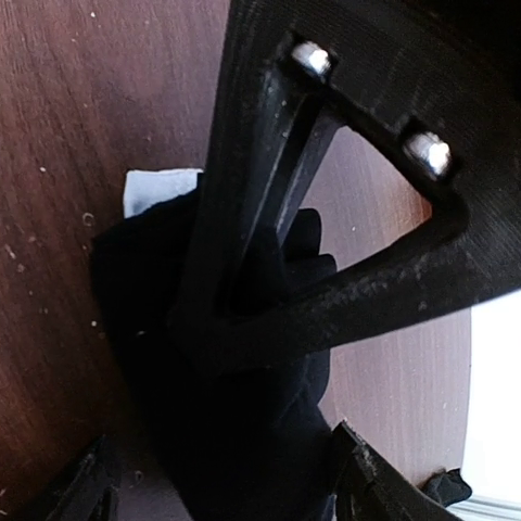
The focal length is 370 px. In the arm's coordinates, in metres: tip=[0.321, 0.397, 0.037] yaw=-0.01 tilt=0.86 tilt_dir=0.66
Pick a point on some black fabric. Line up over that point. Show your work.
Black fabric: pixel (239, 440)
Going straight down, the gripper lands at: (225, 455)
Error right in the picture ≈ -0.003 m
Error up in the picture ≈ 0.009 m
Picture right, in the arm's axes = (cos(yaw), sin(yaw)) = (cos(-0.01), sin(-0.01)) = (1.000, -0.010)
Picture up, in the arm's axes = (-sin(yaw), cos(yaw)) = (0.010, 1.000)
Move = error right × picture right + error up × picture up = -0.003 × (1.000, -0.010) + 0.009 × (0.010, 1.000) = (-0.003, 0.009) m
Goal = tip + move = (0.321, 0.397) + (-0.003, 0.009) = (0.318, 0.406) m
Length of the move = √((-0.003)² + 0.009²) = 0.009 m
Already lined up (within 0.02 m)? 0.009 < 0.02, so yes
